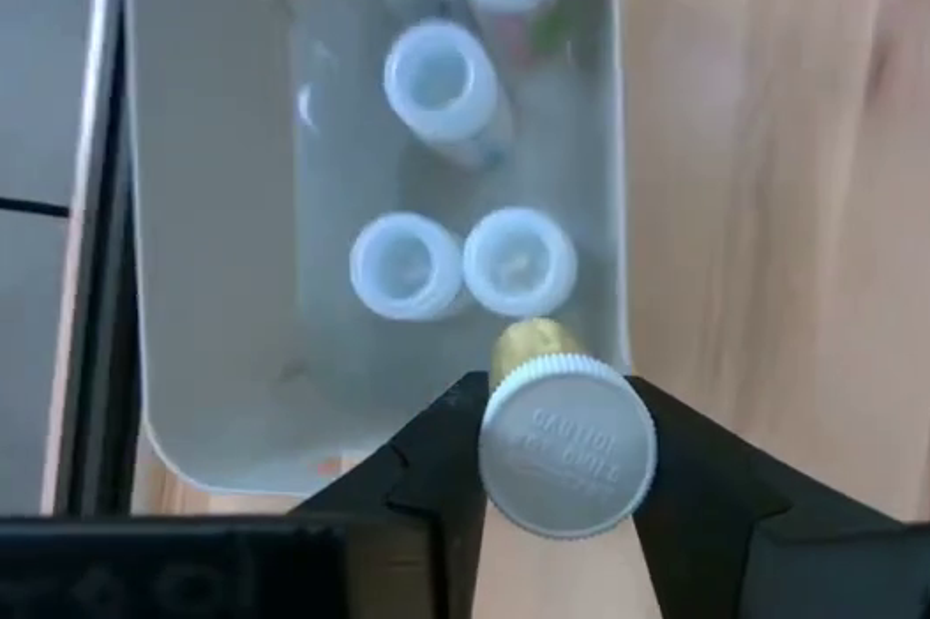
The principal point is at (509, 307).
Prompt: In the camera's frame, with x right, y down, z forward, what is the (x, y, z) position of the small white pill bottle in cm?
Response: (0.8, 1.9, 7.9)

